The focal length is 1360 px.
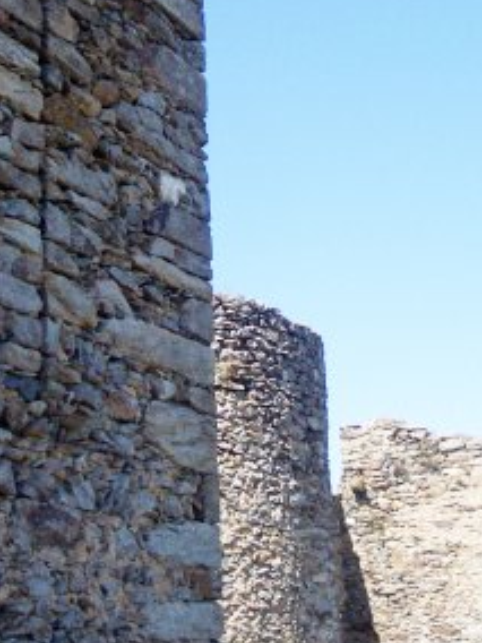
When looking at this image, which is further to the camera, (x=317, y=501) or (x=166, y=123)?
(x=317, y=501)

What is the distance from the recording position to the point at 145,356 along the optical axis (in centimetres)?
609

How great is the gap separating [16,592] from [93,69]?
91.7 inches

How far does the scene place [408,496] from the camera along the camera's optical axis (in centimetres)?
1716

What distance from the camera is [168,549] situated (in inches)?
237

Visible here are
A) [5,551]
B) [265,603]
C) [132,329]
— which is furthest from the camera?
[265,603]

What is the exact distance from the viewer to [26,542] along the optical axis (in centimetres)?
522

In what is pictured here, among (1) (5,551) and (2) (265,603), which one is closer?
(1) (5,551)

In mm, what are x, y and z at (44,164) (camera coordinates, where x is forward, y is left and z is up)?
(5624, 816, 652)

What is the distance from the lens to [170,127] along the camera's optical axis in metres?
6.58

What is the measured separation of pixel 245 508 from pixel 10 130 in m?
8.60

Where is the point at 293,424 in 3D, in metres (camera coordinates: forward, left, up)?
(14.21, -0.54, -1.06)

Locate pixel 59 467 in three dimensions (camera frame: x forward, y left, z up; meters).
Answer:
(5.48, 0.72, -0.57)

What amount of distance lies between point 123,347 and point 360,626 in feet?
40.0

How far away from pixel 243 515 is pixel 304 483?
94 centimetres

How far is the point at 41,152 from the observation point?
5.62 metres

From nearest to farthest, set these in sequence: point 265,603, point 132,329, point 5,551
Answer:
point 5,551 → point 132,329 → point 265,603

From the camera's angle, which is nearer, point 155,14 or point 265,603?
point 155,14

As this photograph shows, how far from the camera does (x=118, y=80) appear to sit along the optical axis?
20.4ft

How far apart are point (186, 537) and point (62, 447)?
926 millimetres

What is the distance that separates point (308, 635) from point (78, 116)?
9.00 m

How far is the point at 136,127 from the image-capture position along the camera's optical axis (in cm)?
629

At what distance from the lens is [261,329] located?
14187mm
